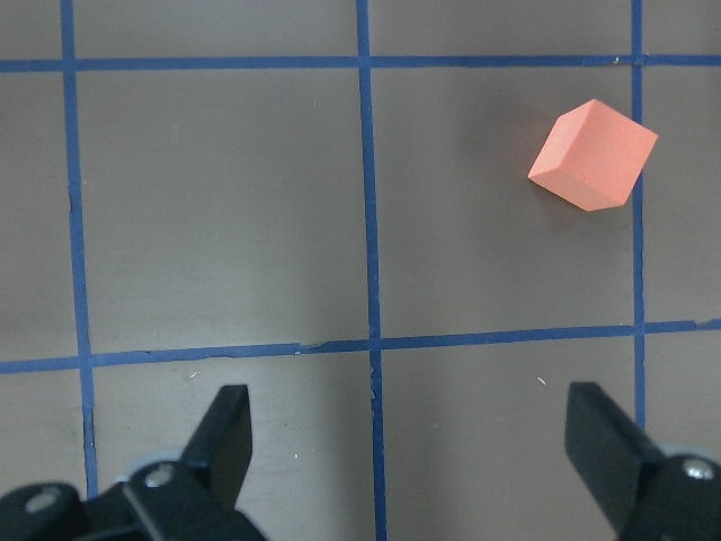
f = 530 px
the surface at (648,198) camera depth: 470 millimetres
the surface at (473,60) distance to camera: 450 millimetres
the surface at (154,494) depth (from camera): 95 millimetres
